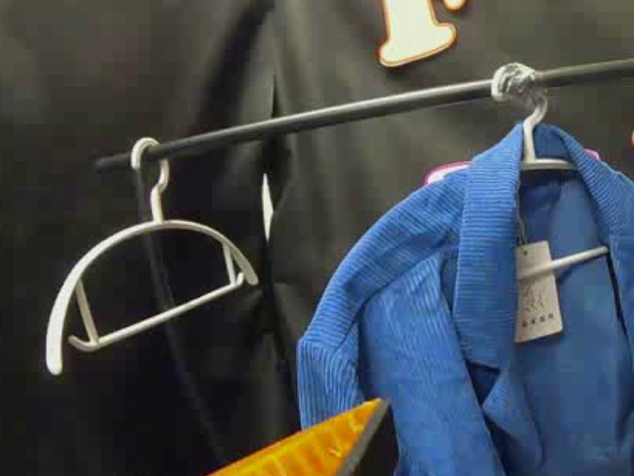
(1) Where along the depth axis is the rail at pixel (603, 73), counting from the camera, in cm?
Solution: Around 31.2 centimetres
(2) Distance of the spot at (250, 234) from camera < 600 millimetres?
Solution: Nope
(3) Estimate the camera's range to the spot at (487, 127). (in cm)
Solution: Around 79.4 centimetres
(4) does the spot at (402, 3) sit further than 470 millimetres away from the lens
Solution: Yep
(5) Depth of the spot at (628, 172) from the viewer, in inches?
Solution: Around 25.3 inches
